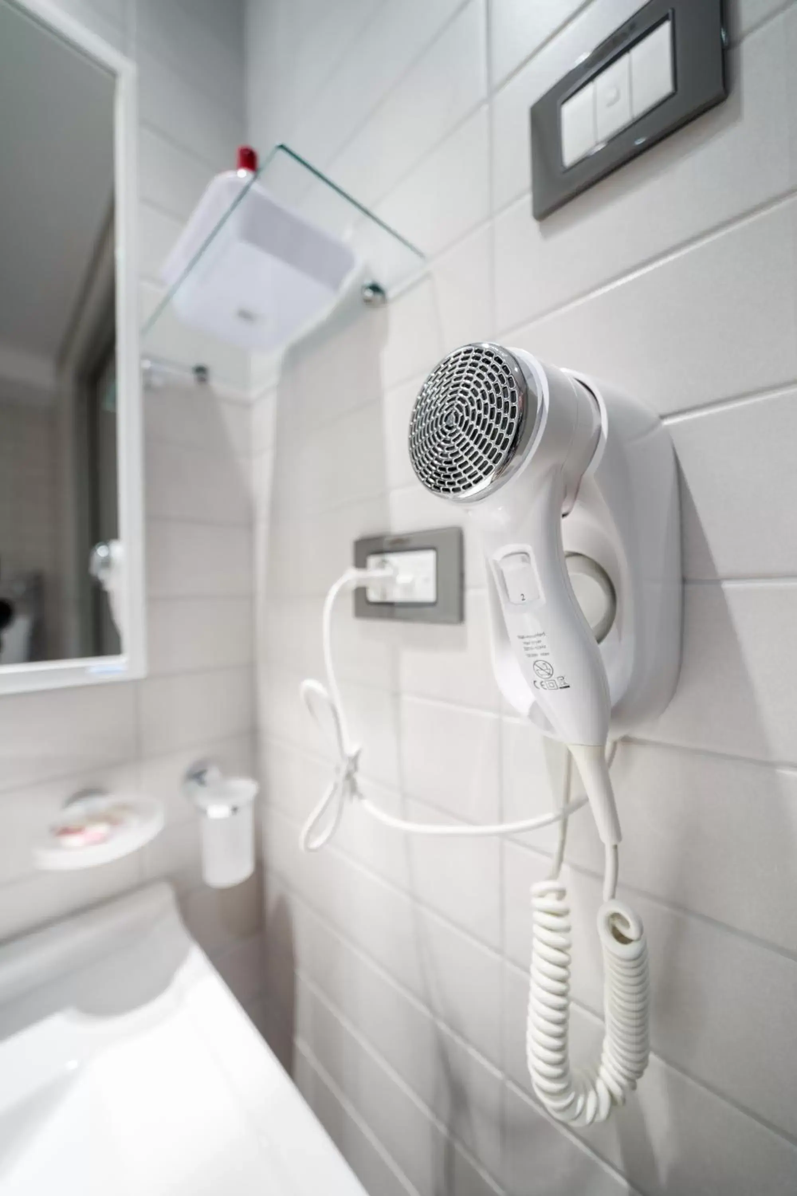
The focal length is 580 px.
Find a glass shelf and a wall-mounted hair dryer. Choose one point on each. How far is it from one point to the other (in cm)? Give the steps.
Glass shelf: at (326, 217), depth ≈ 52.5 cm
Wall-mounted hair dryer: at (552, 644), depth ≈ 27.6 cm
Gap across the image ≈ 39.2 cm
Depth gap = 52.5 - 27.6 = 24.9 cm
Distance = √(gap across the image² + depth gap²) = √(39.2² + 24.9²) = 46.4 cm
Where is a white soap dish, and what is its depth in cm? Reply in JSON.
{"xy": [98, 830], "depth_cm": 47.6}
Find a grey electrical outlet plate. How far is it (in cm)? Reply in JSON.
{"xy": [444, 577], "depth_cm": 41.7}
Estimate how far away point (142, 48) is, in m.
0.55
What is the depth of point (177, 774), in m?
0.57
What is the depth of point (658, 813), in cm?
32.0
